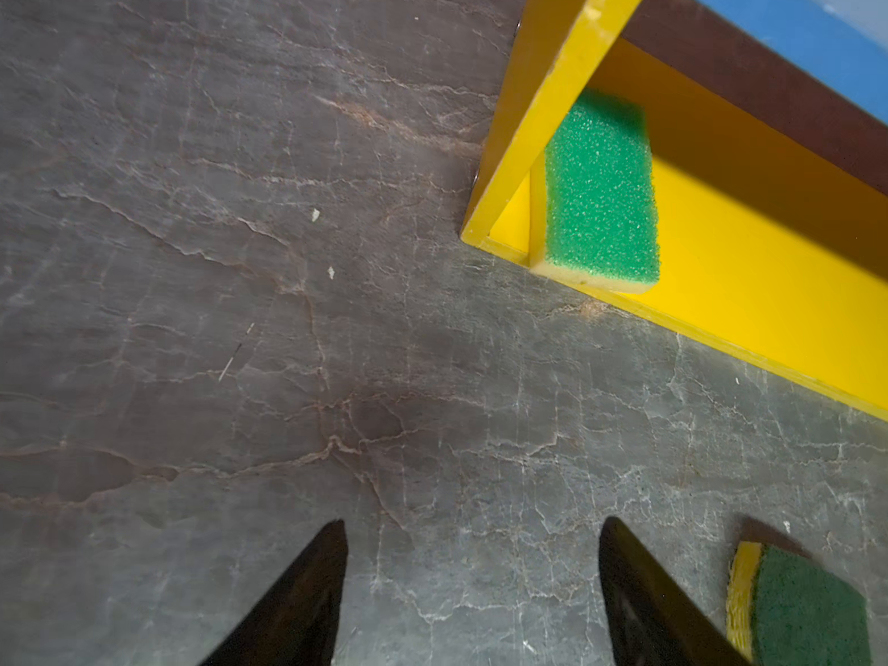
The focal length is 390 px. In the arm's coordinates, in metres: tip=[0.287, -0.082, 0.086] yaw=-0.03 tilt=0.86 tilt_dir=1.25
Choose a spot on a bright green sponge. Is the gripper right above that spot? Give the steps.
Bright green sponge: at (592, 193)
Where the gripper would land: (415, 510)
Gap right in the image ≈ 0.082 m
Gap up in the image ≈ 0.146 m
Image right, in the arm's axes = (cos(yaw), sin(yaw)) = (cos(-0.03), sin(-0.03)) = (1.000, -0.030)
Image up, in the arm's axes = (-sin(yaw), cos(yaw)) = (0.030, 1.000)
Move = gap right × image right + gap up × image up = 0.082 × (1.000, -0.030) + 0.146 × (0.030, 1.000) = (0.086, 0.144) m
Goal = tip + move = (0.287, -0.082) + (0.086, 0.144) = (0.373, 0.062) m
Length of the move = √(0.086² + 0.144²) = 0.168 m
Lined up (within 0.02 m)? 0.168 ≥ 0.02, so no
